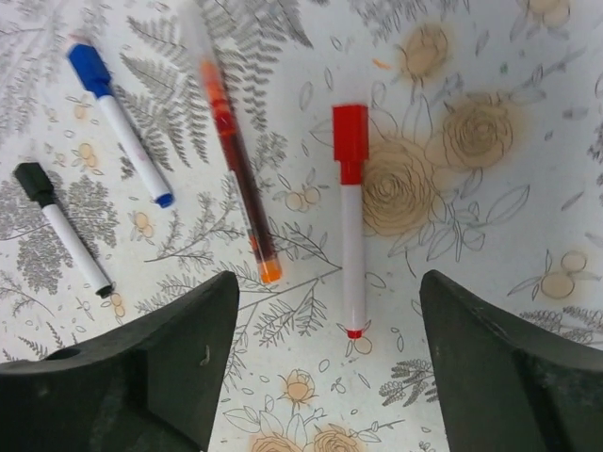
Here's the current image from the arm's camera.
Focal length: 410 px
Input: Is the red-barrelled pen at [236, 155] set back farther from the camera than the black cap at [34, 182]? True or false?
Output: False.
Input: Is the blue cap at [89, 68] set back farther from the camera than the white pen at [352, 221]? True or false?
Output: True.
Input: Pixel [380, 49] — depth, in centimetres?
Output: ~17.0 centimetres.
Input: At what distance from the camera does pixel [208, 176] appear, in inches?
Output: ~8.7 inches.
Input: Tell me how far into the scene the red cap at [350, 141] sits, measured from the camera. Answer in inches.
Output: ~6.7 inches.
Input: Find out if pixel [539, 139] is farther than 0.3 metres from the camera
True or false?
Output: False.
